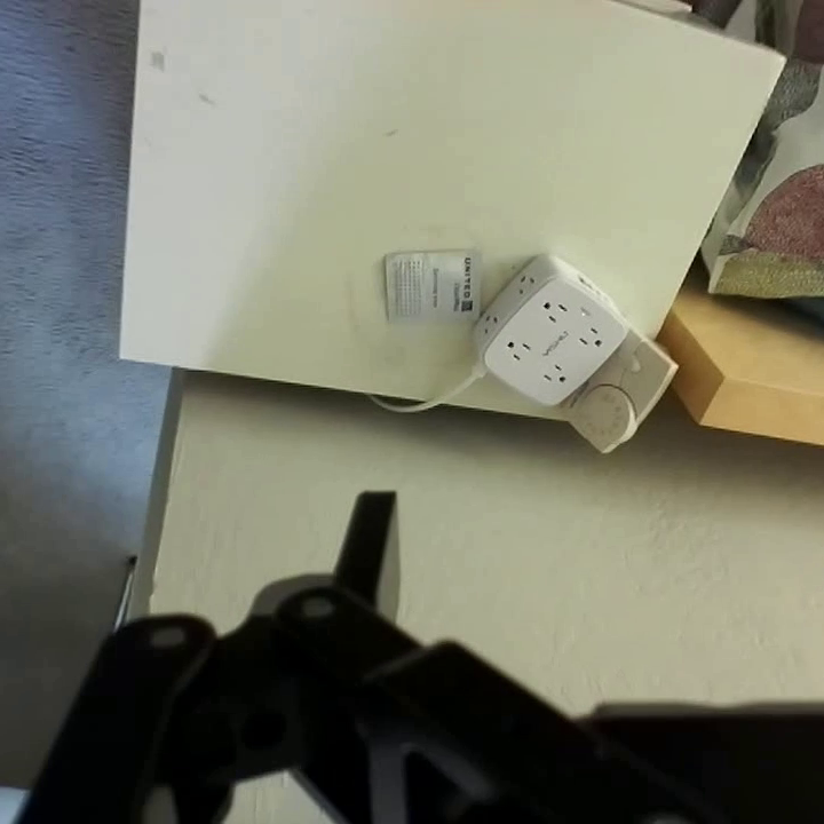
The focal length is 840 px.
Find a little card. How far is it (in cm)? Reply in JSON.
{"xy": [425, 284], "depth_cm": 69.6}
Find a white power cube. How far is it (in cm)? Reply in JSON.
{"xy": [547, 339], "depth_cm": 71.4}
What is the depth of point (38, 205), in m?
1.324
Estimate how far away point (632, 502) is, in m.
0.771
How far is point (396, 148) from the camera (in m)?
0.624
